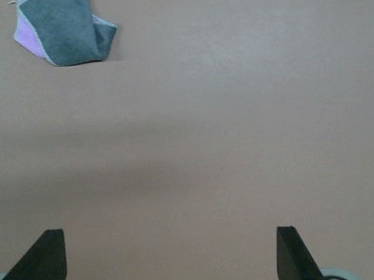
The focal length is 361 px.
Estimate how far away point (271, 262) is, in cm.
65.0
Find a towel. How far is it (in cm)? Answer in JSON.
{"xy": [63, 19], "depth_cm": 60.8}
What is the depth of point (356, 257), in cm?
65.8
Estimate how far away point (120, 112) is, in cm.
62.5
